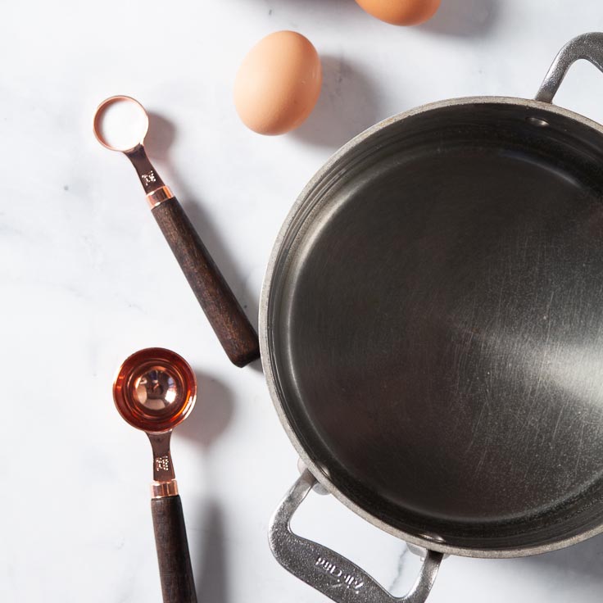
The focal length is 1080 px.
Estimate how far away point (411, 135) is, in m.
0.593
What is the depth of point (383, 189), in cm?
60.7
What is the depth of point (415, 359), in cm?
60.4
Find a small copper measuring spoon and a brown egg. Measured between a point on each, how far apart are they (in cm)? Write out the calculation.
Small copper measuring spoon: at (178, 228), depth ≈ 58.8 cm
Brown egg: at (278, 83), depth ≈ 56.8 cm
Gap in the image plane ≈ 9.3 cm
Depth gap = 58.8 - 56.8 = 2.0 cm
Total distance = sqrt(gap in the image plane^2 + depth gap^2) = sqrt(9.3^2 + 2.0^2) = 9.5 cm
